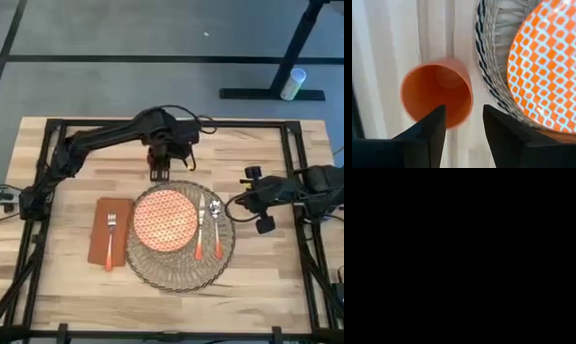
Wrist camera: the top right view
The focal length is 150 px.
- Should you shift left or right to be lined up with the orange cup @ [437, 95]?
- Left
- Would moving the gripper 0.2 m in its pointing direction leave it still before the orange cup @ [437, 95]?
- No
